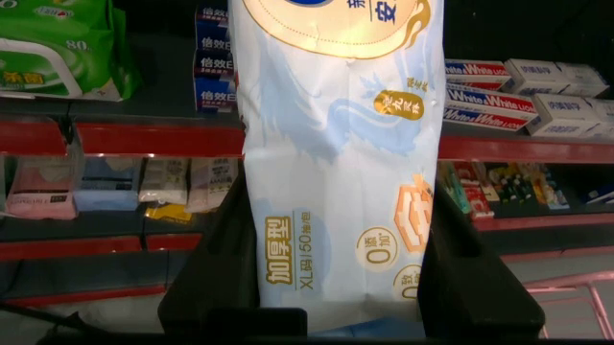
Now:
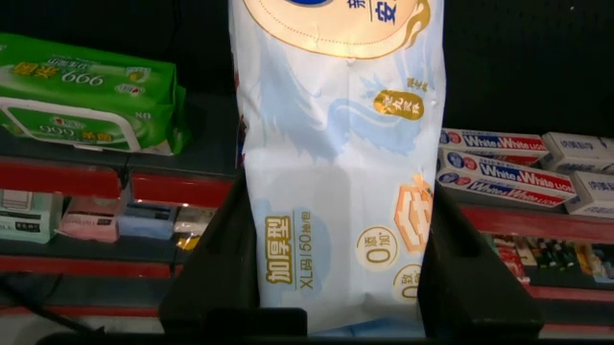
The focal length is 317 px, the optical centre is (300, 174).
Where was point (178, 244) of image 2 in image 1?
[146, 215]
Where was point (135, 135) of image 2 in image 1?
[72, 74]
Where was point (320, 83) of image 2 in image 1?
moved
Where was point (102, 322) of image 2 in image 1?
[72, 308]
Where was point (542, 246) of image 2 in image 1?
[503, 182]
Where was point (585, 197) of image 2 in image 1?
[545, 117]
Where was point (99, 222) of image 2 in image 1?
[52, 200]
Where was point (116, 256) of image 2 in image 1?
[78, 233]
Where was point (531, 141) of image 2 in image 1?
[494, 67]
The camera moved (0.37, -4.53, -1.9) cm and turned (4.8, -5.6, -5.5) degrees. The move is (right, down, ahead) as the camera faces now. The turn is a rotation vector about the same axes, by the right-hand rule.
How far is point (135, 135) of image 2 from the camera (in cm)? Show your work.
Same point in image 1: (72, 74)
Lens distortion: small
With the camera's turn undone = (72, 74) rotated by (-4.8, 5.6, 5.5) degrees = (129, 89)
Disparity in y = 89 - 135 = -46 px
Pixels from centre = 89 - 174 = -85 px
Depth = (focal length * move down - pixels from centre * move ahead) / disparity = (317 * (-4.53) - (-85) * (-1.9)) / (-46) = (-1436.01 - 161.5) / (-46) = -1597.51 / (-46) = 34.7 cm
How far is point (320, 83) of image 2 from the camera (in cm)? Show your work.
Same point in image 1: it moved, so can't triangulate
Depth by eye: about 8.0 cm
